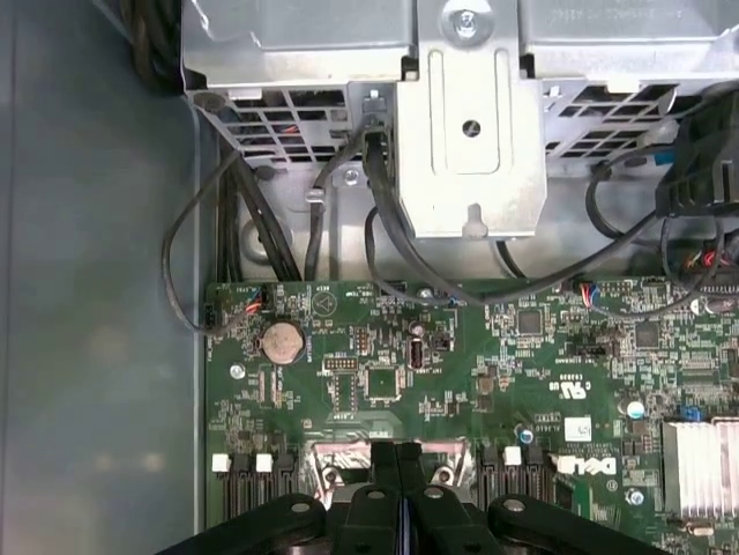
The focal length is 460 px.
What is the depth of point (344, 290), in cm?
23.0
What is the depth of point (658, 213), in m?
0.185
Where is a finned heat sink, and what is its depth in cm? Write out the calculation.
Location: (698, 463)
Edge pixels: (700, 422), (703, 517)
Span in pixels = √((703 − 700)² + (517 − 422)²) = 95 px
Real span ≈ 4.4 cm
Depth = focal length × real span / span in pixels = 460 × 4.4 / 95 = 21.3 cm
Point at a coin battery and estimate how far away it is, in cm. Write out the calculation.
Location: (283, 341)
Edge pixels: (261, 343), (304, 343)
Span in pixels = 304 − 261 = 43 px
Real span ≈ 2.1 cm
Depth = focal length × real span / span in pixels = 460 × 2.1 / 43 = 22.5 cm
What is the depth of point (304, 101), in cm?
16.8
